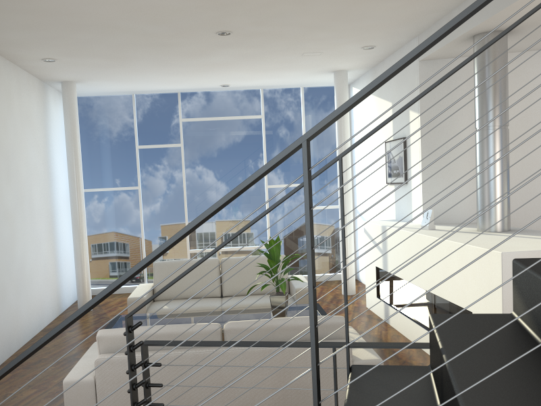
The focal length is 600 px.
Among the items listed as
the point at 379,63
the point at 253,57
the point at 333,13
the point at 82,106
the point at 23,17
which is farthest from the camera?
the point at 82,106

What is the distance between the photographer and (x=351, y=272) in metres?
6.50

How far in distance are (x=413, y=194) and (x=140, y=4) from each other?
9.28 ft

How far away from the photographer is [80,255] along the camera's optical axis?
244 inches

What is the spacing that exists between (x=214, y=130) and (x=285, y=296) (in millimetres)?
3525

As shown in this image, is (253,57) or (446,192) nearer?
(446,192)

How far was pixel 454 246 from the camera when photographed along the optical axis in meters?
3.70

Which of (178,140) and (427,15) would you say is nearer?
(427,15)

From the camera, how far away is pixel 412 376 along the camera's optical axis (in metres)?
1.77

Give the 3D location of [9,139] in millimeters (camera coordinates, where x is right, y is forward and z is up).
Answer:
(-2172, 4931, 528)

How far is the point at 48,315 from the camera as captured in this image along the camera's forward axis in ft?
18.8

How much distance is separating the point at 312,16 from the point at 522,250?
2.18 m

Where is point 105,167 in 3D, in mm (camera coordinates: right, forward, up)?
(-2003, 7238, 435)

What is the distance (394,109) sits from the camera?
573 centimetres

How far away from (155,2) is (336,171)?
13.7ft

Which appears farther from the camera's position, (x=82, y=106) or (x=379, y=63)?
(x=82, y=106)

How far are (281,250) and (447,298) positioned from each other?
3.78 metres

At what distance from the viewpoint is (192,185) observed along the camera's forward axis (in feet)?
24.1

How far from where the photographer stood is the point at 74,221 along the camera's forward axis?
6.19 m

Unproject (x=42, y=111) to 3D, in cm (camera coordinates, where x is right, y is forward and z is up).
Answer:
(-230, 601, 92)

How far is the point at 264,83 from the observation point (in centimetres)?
697

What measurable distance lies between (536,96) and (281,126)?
10.6 feet

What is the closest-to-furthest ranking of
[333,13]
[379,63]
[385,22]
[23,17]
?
1. [23,17]
2. [333,13]
3. [385,22]
4. [379,63]
